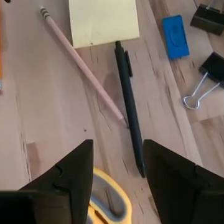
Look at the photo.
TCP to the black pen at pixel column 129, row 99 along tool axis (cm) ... 10.3
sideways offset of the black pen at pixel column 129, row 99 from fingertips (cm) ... right 1.8
